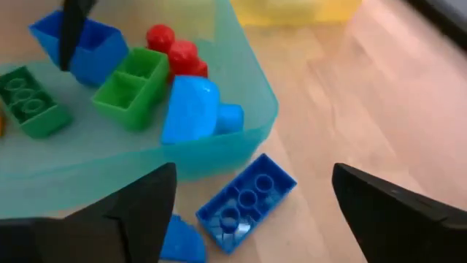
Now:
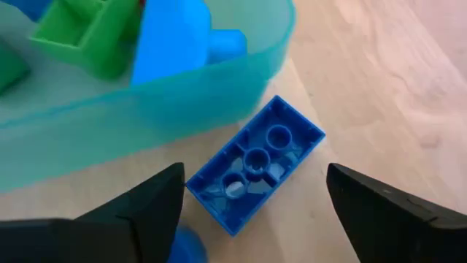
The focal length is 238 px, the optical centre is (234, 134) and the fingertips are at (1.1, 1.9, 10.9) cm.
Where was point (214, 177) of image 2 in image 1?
[215, 210]
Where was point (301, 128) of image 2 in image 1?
[280, 178]
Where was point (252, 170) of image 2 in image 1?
[243, 206]
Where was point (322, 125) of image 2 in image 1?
[295, 176]
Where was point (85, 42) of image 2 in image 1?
[130, 106]
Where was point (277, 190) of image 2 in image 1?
[261, 223]
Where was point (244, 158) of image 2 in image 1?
[238, 197]
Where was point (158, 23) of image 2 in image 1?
[184, 99]
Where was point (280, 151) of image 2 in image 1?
[264, 193]
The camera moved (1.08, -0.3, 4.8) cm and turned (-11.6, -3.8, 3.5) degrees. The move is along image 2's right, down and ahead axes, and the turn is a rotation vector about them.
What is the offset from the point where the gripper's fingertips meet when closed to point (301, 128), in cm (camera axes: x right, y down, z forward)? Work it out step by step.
Match in image 1: (280, 178)
Lens distortion: small
Corrected for the turn = (280, 178) rotated by (11.6, 3.8, -3.5) degrees = (297, 126)
Disparity in x = 297 − 301 = -4 px, too small to triangulate
Estimated depth ≈ 11.5 cm
Right of the camera = (x − centre x) × depth / focal length = (301 − 234) × 11.5 / 238 = 3.2 cm
Down from the camera = (y − centre y) × depth / focal length = (128 − 134) × 11.5 / 238 = -0.3 cm
From the fingertips = (right, down, depth) − fingertips = (3.2, -0.3, 11.5) − (1.1, 1.9, 10.9) = (2.1, -2.2, 0.6) cm
If I closed now, would that point be between the fingertips? maybe
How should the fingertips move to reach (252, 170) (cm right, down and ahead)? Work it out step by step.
Match in image 1: (243, 206)
Lens distortion: small
Corrected for the turn = (243, 206) rotated by (11.6, 3.8, -3.5) degrees = (261, 155)
Disparity in y = 155 − 170 = -15 px
Pixels from centre = 155 − 134 = 21 px
Depth = (focal length × move down − pixels from centre × move ahead) / disparity = (238 × (-0.3) − 21 × 4.8) / (-15) = (-71.4 − 100.8) / (-15) = -172.2 / (-15) = 11.5 cm
Right of the camera = (x − centre x) × depth / focal length = (252 − 234) × 11.5 / 238 = 0.9 cm
Down from the camera = (y − centre y) × depth / focal length = (170 − 134) × 11.5 / 238 = 1.7 cm
From the fingertips = (right, down, depth) − fingertips = (0.9, 1.7, 11.5) − (1.1, 1.9, 10.9) = (-0.2, -0.2, 0.6) cm
If I closed now, would that point be between the fingertips? maybe
